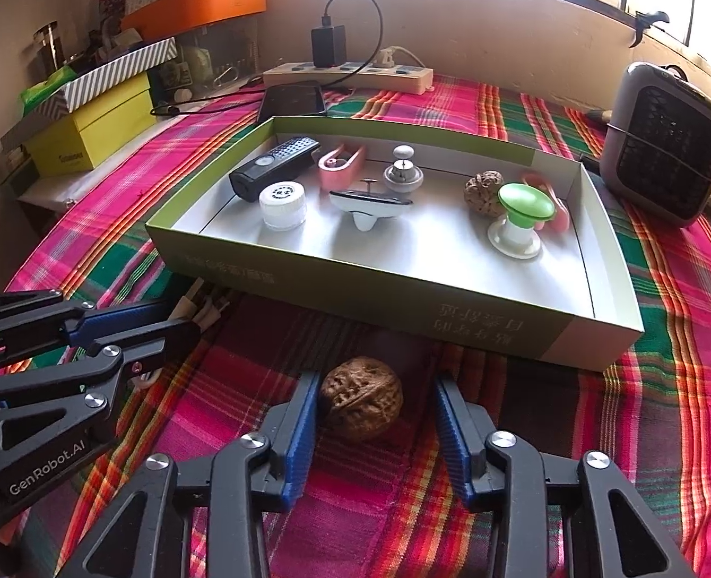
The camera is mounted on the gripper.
### the camera and point 569,343 less than 200 millimetres apart? (yes/no)
Yes.

### Find the distance between point 141,425 and the camera.
Estimated at 116 millimetres.

### Give me the depth of point 119,236.
The camera is 208 millimetres from point 119,236.

### Of point 367,544 and point 611,95, which is a longer way from the camera?
Point 611,95 lies farther out.

### Seen from the camera, which is farther off, point 529,163 or point 383,451?
That's point 529,163.

